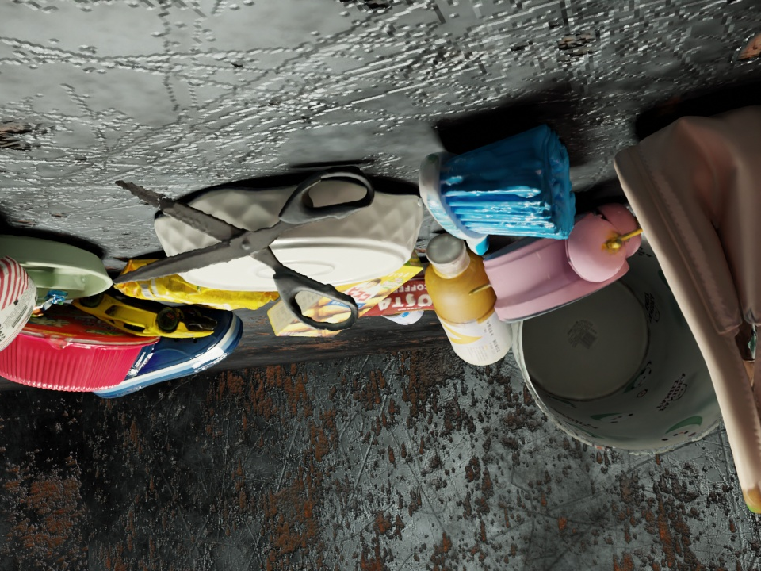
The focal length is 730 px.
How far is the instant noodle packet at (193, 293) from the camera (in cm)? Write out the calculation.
Edges: (122, 271), (278, 298)
Physical size ≈ 15.2 cm
Size in pixels = √((278 − 122)² + (298 − 271)²) = 158 px
Distance from the camera = focal length × physical size ÷ size in pixels = 730 × 15.2 ÷ 158 = 70.2 cm
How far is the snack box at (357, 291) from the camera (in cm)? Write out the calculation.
Edges: (269, 322), (423, 268)
Physical size ≈ 16.1 cm
Size in pixels = √((423 − 269)² + (322 − 268)²) = 163 px
Distance from the camera = focal length × physical size ÷ size in pixels = 730 × 16.1 ÷ 163 = 72.1 cm
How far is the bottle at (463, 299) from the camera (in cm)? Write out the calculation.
Edges: (437, 235), (490, 364)
Physical size ≈ 14.3 cm
Size in pixels = √((490 − 437)² + (364 − 235)²) = 139 px
Distance from the camera = focal length × physical size ÷ size in pixels = 730 × 14.3 ÷ 139 = 75.1 cm
